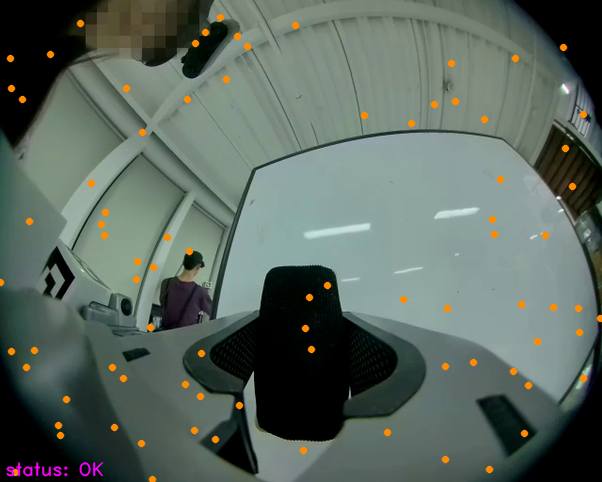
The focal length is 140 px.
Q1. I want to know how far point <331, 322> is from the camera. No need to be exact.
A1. Along the camera's viewing axis, point <331, 322> is 4 in out.

